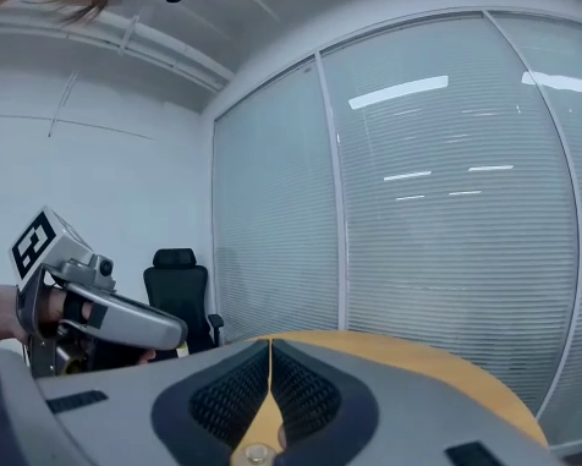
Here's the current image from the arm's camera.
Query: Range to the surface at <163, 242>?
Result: Around 133.3 cm.
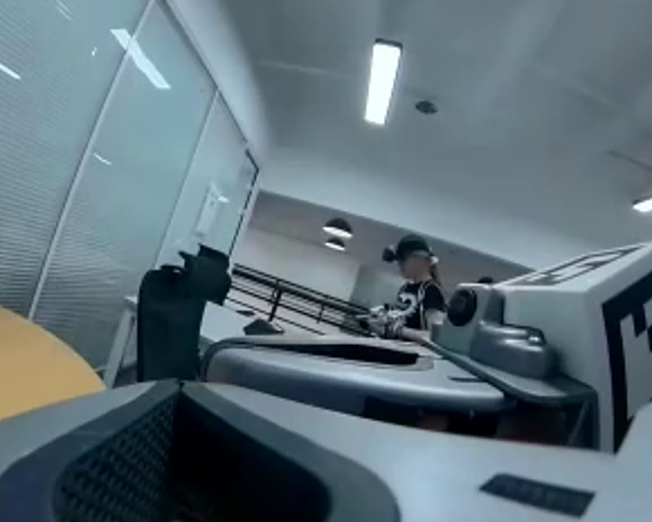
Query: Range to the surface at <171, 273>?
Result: Around 105.1 cm.
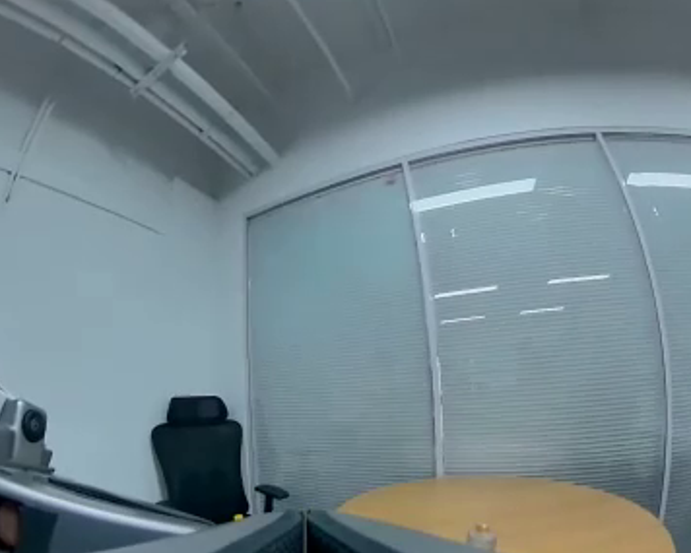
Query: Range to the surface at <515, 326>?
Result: Around 124.1 cm.
